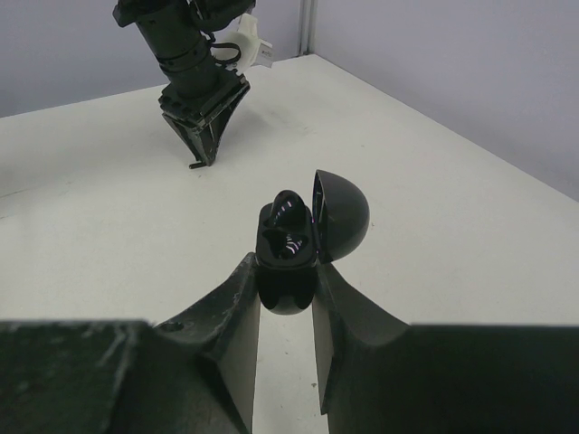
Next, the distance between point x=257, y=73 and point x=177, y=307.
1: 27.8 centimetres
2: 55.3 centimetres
2
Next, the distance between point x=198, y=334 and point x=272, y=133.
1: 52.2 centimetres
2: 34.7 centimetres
1
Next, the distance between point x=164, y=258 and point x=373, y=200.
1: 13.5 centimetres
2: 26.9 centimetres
2
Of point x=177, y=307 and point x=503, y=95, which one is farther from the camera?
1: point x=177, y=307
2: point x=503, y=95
2
